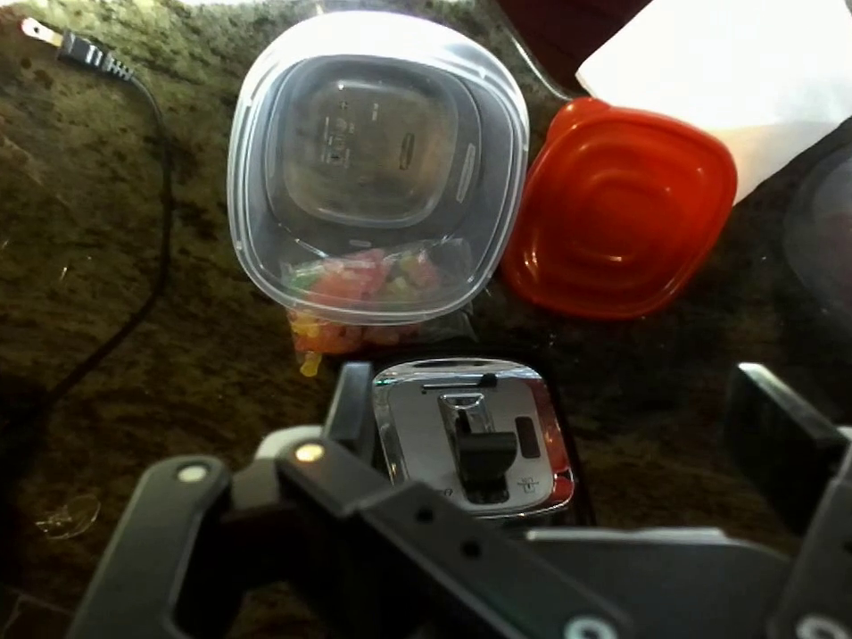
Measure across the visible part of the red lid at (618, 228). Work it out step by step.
Real size ≈ 15.8 cm
Edge pixels: (592, 319), (653, 113)
Apparent size = √((653 − 592)² + (319 − 113)²) = 215 px
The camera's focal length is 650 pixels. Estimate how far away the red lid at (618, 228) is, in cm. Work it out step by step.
Distance from the camera = focal length × real size / apparent size = 650 × 15.8 / 215 = 47.8 cm
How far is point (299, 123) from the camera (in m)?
0.404
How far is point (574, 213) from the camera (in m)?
0.469
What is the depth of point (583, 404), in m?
0.578
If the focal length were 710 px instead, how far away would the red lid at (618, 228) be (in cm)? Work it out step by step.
Distance from the camera = focal length × real size / apparent size = 710 × 15.8 / 215 = 52.2 cm
